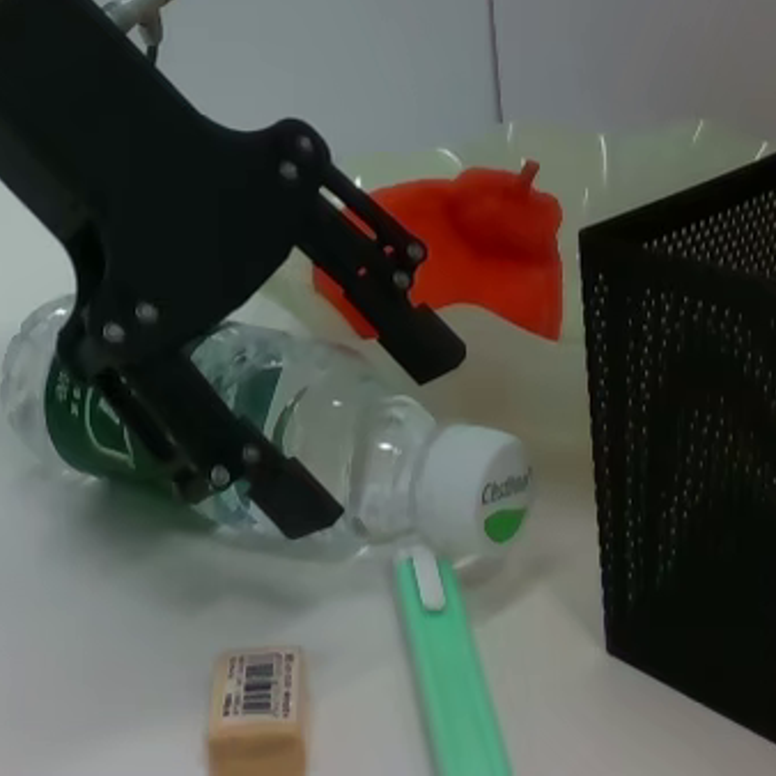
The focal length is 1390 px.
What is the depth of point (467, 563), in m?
0.386
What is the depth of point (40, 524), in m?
0.443
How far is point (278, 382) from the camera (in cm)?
39.9
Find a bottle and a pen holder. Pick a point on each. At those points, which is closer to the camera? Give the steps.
Bottle: pixel (414, 478), depth ≈ 37.1 cm
Pen holder: pixel (747, 299), depth ≈ 27.4 cm
Comparison: 27.4 < 37.1
Answer: pen holder
